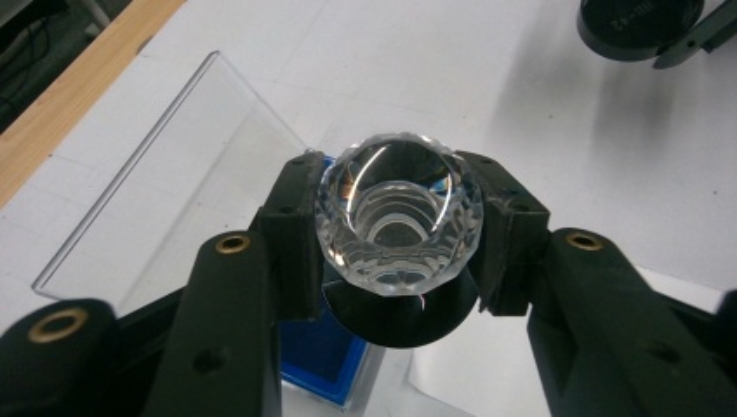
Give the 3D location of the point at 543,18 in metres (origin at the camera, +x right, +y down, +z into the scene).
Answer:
(0.144, -0.155, 0.305)

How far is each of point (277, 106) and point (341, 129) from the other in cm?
6.0

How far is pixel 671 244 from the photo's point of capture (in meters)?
0.210

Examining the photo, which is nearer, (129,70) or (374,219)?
(374,219)

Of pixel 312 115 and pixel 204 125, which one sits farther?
pixel 312 115

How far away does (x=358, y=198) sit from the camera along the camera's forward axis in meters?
0.098

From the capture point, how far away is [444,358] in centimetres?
19.8

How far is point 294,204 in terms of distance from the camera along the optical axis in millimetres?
86

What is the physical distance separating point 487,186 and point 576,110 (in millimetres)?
212

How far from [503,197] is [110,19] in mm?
1969

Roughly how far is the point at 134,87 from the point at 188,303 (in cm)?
34.4

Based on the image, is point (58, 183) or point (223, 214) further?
point (58, 183)

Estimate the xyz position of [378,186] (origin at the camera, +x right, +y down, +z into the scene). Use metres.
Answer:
(0.003, -0.006, 0.100)

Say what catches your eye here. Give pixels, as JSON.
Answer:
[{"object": "clear faceted crystal knob", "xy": [398, 214]}]

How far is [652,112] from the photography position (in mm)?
252

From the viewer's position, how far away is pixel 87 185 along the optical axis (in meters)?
0.287

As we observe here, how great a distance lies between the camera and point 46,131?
34.7cm

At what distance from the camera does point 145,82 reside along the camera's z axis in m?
0.332
